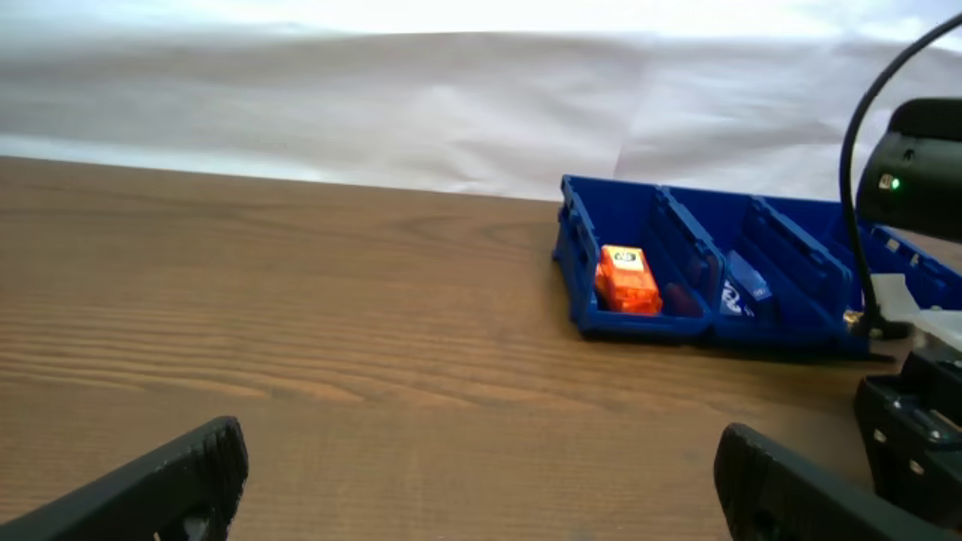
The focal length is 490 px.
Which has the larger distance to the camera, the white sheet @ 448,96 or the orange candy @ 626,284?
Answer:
The white sheet.
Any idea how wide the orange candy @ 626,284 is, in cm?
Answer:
4.7cm.
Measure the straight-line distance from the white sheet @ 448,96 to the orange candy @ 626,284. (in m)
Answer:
0.309m.
